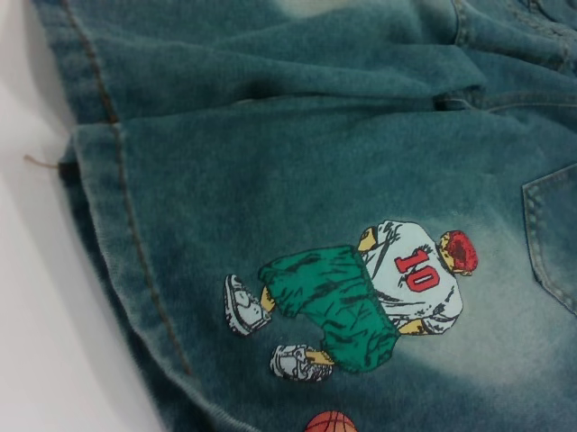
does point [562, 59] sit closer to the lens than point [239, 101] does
no
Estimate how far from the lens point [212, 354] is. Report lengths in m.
0.188 m
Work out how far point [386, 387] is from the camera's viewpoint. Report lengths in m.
0.213 m
